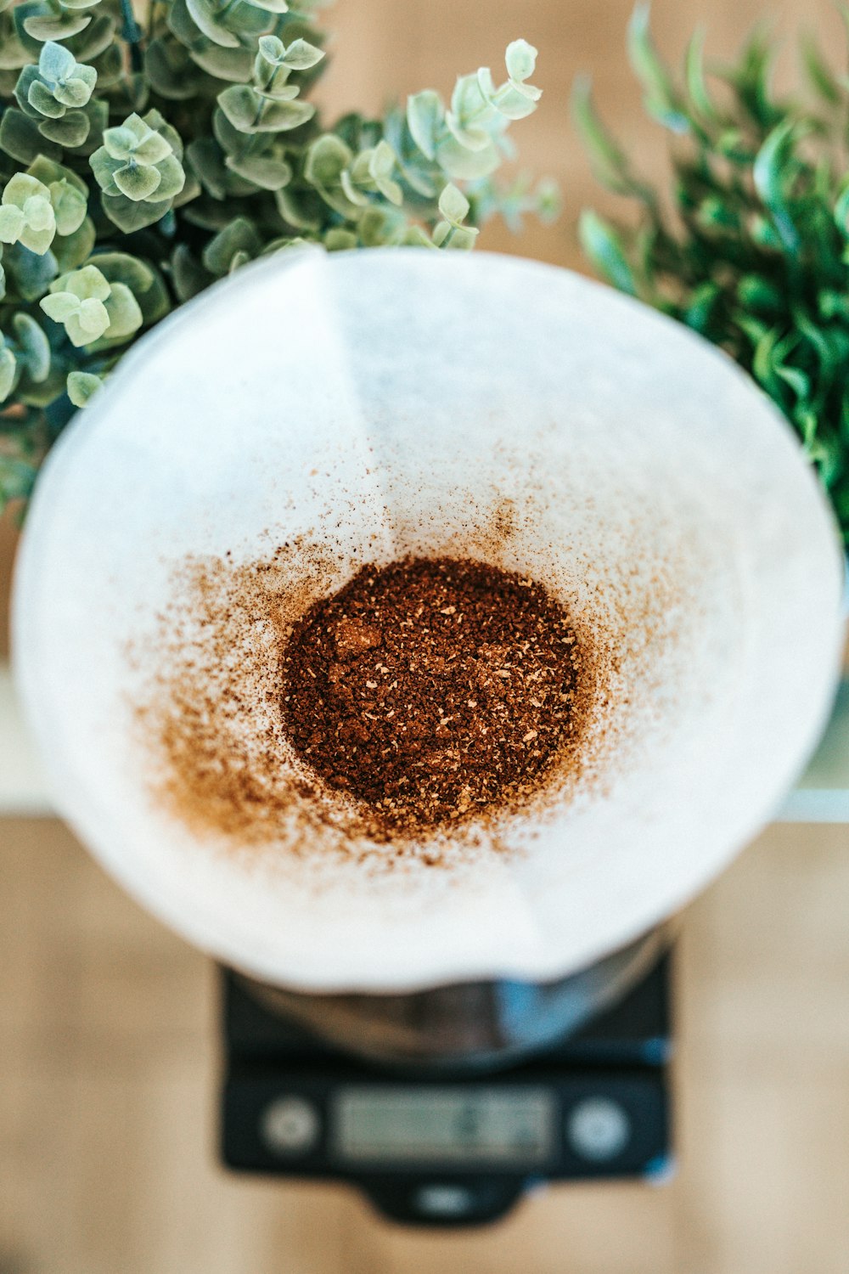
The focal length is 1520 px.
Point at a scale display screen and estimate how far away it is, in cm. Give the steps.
Position in the image: (446, 1125)
Endpoints: (334, 1125), (553, 1125)
Span in the image = 553 - 334 = 219 px
Physical span ≈ 7.8 cm
Distance from the camera = focal length × physical span / span in the image = 1520 × 7.8 / 219 = 54.1 cm
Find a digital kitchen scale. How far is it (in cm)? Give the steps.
Position in the image: (451, 1113)
Endpoints: (222, 1116), (668, 1108)
Span in the image = √((668 - 222)² + (1116 - 1108)²) = 446 px
Physical span ≈ 16.0 cm
Distance from the camera = focal length × physical span / span in the image = 1520 × 16.0 / 446 = 54.5 cm
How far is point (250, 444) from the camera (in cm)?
32.6
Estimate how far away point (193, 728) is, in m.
0.339
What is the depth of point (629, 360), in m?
0.321
